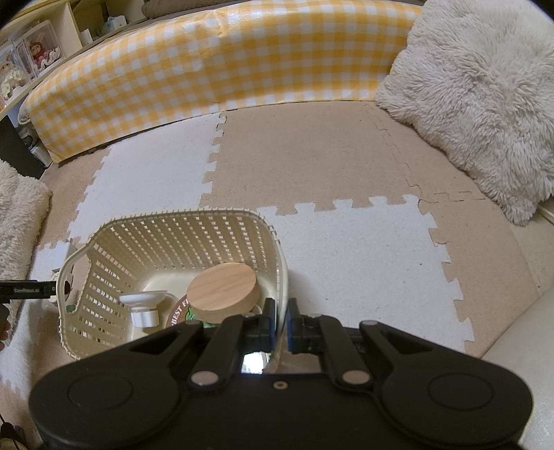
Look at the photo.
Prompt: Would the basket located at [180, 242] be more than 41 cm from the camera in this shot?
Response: No.

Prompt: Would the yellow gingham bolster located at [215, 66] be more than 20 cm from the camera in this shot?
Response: Yes.

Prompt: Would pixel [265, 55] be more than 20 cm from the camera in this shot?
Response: Yes.

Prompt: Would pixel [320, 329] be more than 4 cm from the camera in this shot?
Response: Yes.

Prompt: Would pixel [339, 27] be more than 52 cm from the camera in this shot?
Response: No.

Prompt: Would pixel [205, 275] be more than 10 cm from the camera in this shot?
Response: Yes.

